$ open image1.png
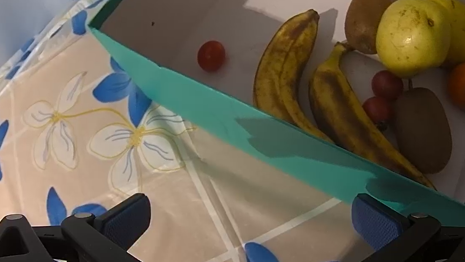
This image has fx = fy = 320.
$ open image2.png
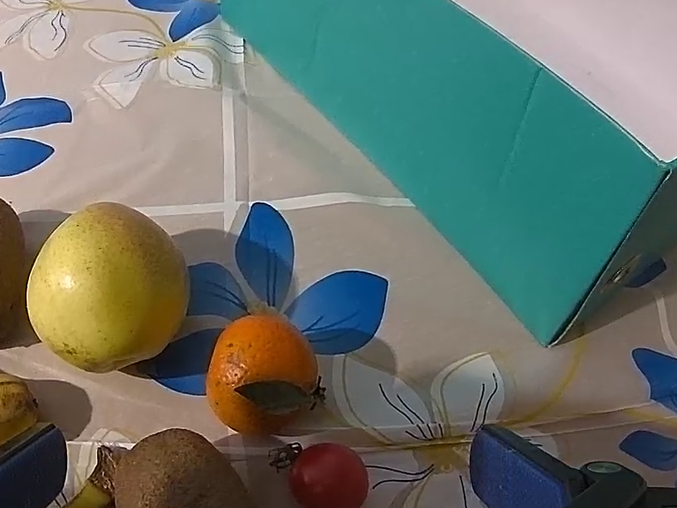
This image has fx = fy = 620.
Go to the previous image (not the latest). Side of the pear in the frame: right.
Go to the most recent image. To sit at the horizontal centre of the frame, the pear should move right.
